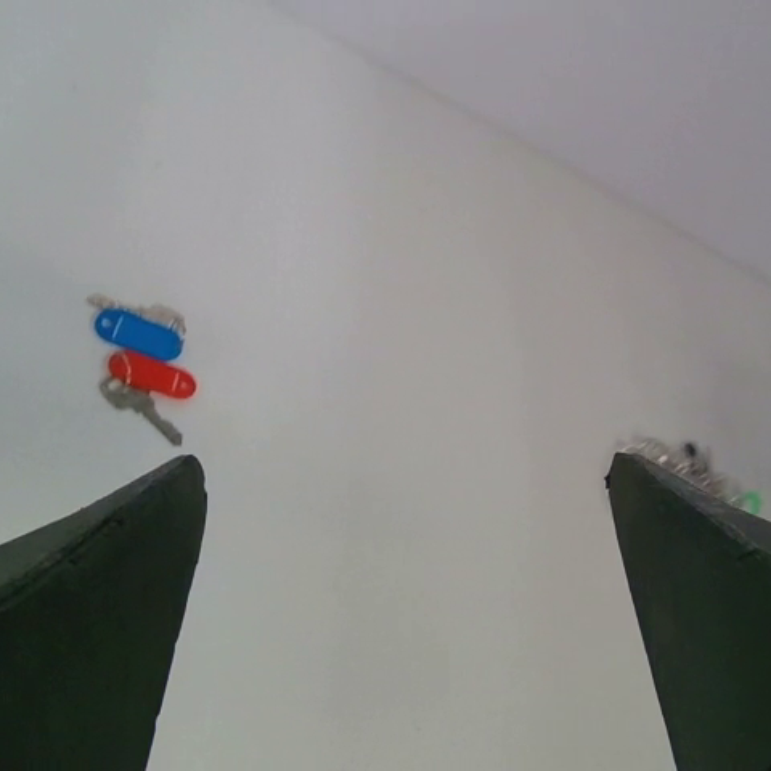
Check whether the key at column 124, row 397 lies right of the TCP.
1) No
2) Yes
1
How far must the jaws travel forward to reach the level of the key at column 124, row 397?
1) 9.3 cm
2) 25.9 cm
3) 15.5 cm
3
